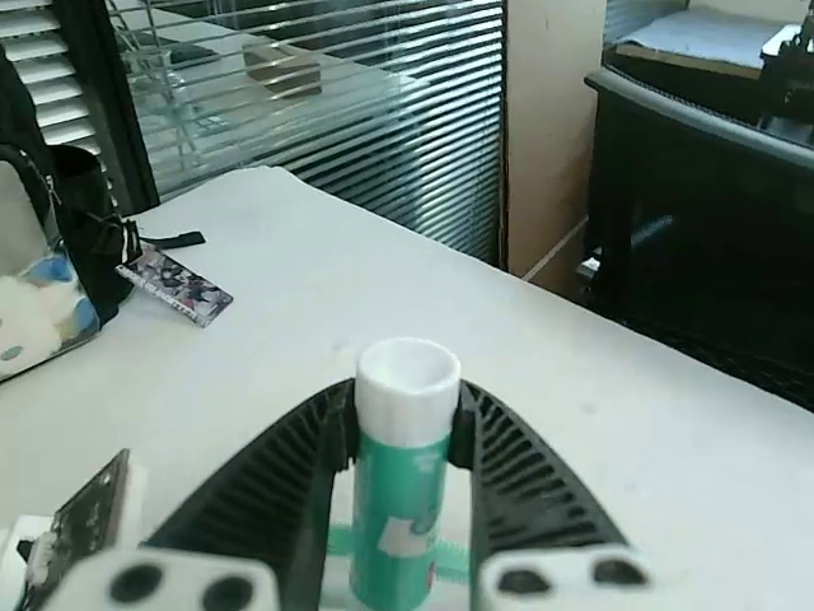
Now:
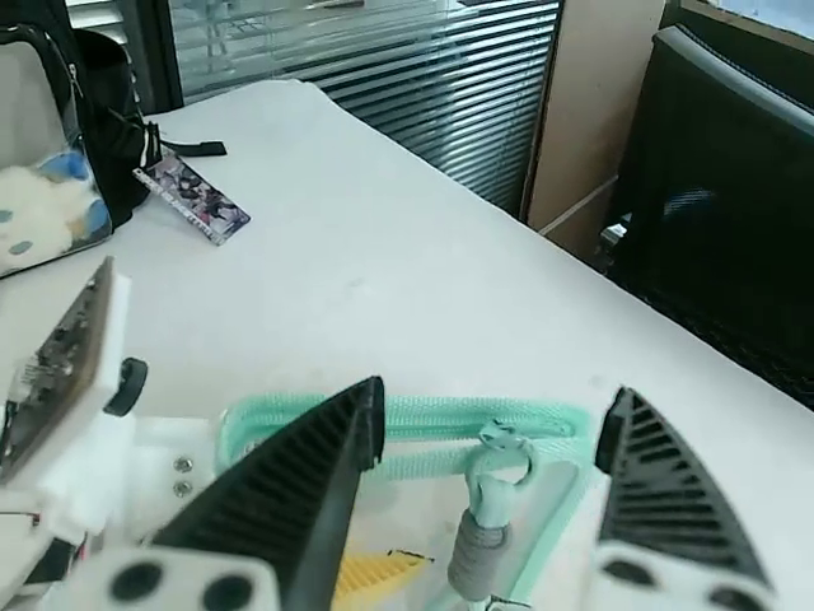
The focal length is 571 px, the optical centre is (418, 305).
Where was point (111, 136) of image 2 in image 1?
[91, 237]
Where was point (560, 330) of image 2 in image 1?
[546, 363]
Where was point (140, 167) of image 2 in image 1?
[122, 263]
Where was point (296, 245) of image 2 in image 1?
[280, 317]
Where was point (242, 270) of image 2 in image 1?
[229, 348]
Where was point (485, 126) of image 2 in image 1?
[453, 186]
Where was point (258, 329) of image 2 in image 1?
[250, 402]
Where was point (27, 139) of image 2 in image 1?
[10, 249]
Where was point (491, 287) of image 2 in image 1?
[474, 331]
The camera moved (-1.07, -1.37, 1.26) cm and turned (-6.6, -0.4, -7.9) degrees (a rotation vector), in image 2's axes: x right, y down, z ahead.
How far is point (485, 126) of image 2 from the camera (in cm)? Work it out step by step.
Same point in image 1: (453, 186)
Lens distortion: small
With the camera's turn undone = (453, 186) rotated by (6.6, 0.4, 7.9) degrees = (479, 122)
Parallax in x = 479 - 485 = -6 px, too small to triangulate
Depth by eye ≈ 119.7 cm
